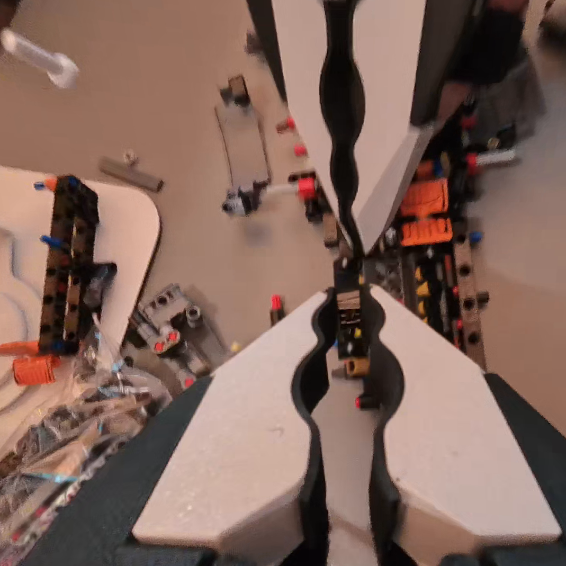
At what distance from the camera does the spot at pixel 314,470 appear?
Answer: Approx. 70 millimetres.
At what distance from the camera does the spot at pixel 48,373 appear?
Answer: Approx. 250 millimetres.
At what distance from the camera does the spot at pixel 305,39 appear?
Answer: Approx. 162 millimetres.
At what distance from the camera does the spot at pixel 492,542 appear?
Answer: Approx. 54 millimetres.
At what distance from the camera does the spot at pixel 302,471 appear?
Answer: Approx. 70 millimetres.
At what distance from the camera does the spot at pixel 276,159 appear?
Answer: Approx. 270 millimetres.
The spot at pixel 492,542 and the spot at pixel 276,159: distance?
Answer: Approx. 244 millimetres.
